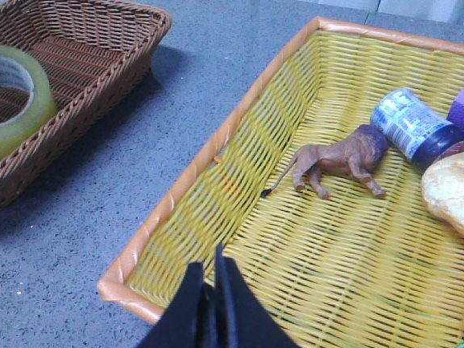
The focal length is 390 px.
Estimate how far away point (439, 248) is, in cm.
32.6
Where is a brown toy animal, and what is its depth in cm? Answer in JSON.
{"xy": [356, 155], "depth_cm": 36.0}
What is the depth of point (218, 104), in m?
0.48
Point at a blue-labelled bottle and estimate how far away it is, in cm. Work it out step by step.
Position in the image: (424, 135)
Opposite edges: (386, 96), (446, 155)
Size in the image = √((446 − 386)² + (155 − 96)²) = 84 px
Actual size ≈ 7.9 cm
Depth = focal length × actual size / size in the image = 390 × 7.9 / 84 = 36.7 cm
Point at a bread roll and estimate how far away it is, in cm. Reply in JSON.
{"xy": [443, 178], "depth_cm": 32.3}
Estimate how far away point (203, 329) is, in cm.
8.4
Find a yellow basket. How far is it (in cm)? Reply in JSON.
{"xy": [356, 273], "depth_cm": 31.1}
